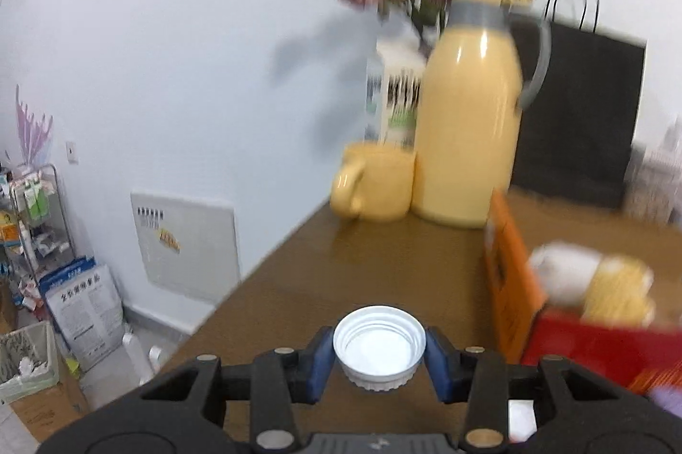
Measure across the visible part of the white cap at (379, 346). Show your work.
Actual size ≈ 3.3 cm
Opposite edges: (379, 305), (379, 391)
Apparent size = 391 - 305 = 86 px
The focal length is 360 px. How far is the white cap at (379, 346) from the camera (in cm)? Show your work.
Depth = focal length · actual size / apparent size = 360 · 3.3 / 86 = 13.8 cm
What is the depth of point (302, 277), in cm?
31.8
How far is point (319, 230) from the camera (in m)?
0.407
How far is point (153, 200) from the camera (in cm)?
88.9
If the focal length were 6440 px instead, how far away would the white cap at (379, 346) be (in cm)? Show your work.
Depth = focal length · actual size / apparent size = 6440 · 3.3 / 86 = 247.1 cm
